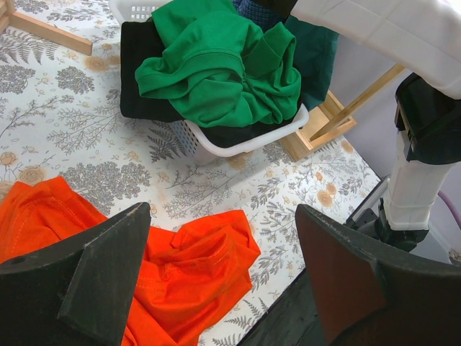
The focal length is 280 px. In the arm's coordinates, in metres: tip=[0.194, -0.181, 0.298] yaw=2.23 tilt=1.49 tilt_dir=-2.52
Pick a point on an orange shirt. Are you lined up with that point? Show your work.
Orange shirt: at (194, 277)
Where the gripper would land if it went straight down: (126, 301)
Error right in the image ≈ 0.064 m
Error up in the image ≈ 0.022 m
Image right, in the arm's axes = (cos(yaw), sin(yaw)) = (cos(2.23), sin(2.23)) = (-0.612, 0.790)
Image up, in the arm's axes = (-sin(yaw), cos(yaw)) = (-0.790, -0.612)
Move = error right × image right + error up × image up = 0.064 × (-0.612, 0.790) + 0.022 × (-0.790, -0.612) = (-0.057, 0.037) m
Target = tip + move = (0.194, -0.181) + (-0.057, 0.037) = (0.137, -0.144) m
Distance to move = √((-0.057)² + 0.037²) = 0.068 m
Lined up (within 0.02 m)? 0.068 ≥ 0.02, so no
